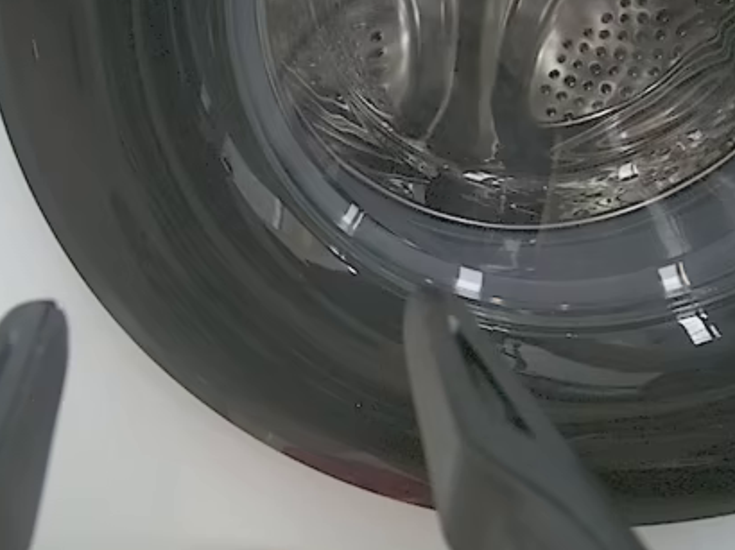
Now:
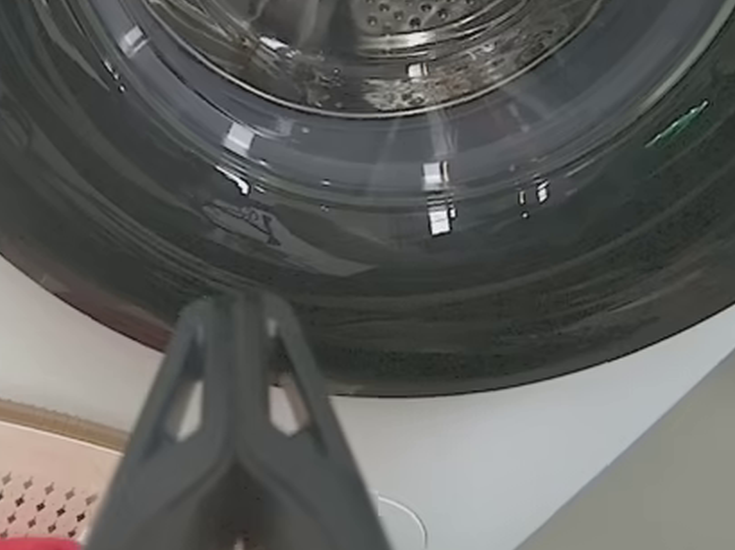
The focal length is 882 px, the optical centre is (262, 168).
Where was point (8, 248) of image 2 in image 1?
[247, 419]
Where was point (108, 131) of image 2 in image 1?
[325, 291]
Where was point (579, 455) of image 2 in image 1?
out of view
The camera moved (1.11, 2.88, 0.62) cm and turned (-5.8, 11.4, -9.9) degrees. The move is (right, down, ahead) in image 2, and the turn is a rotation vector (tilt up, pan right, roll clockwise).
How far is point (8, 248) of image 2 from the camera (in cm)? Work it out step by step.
In image 1: (247, 419)
Lens distortion: small
Corrected for the turn = (247, 419) rotated by (5.8, -11.4, 9.9) degrees = (36, 309)
Parallax in y = 309 − 248 = 61 px
Pixels from centre = 309 − 168 = 141 px
Depth = (focal length × move down − pixels from centre × move ahead) / parallax = (882 × 2.88 − 141 × 0.62) / 61 = (2540.16 − 87.42) / 61 = 2452.74 / 61 = 40.2 cm
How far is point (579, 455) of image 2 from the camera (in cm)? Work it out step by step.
In image 1: out of view, so can't triangulate
Depth by eye ≈ 50.4 cm
